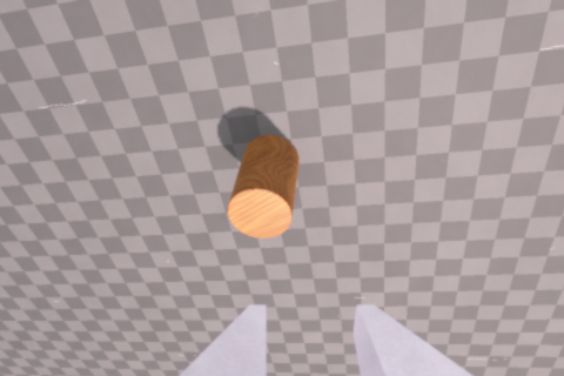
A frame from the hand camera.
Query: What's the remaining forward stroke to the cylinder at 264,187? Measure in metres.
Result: Around 0.120 metres forward.
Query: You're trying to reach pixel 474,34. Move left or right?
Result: Right, judging by the image.
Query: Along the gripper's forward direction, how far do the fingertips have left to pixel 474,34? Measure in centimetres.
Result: Roughly 14.4 centimetres ahead of the tips.
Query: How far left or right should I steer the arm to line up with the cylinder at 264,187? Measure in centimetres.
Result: 1.1 centimetres left.
